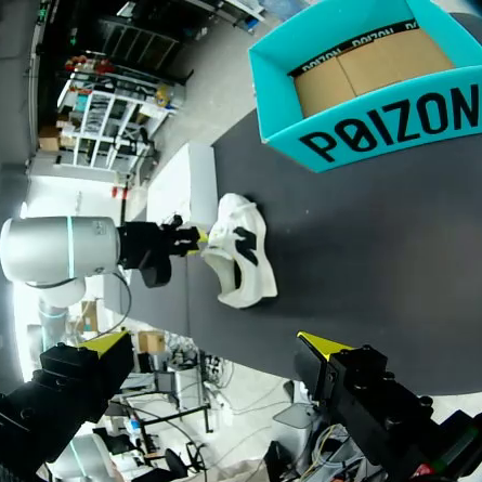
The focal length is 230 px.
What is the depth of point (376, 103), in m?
0.181
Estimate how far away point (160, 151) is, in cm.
349.1
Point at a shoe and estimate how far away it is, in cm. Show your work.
Location: (238, 232)
Opposite edges: (203, 256), (264, 245)
Span in the image = sqrt((264 - 203)**2 + (256 - 245)**2) = 62 px
True span ~ 14.0 cm
Depth = focal length * true span / span in the image = 230 * 14.0 / 62 = 51.9 cm
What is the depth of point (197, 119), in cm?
252.6
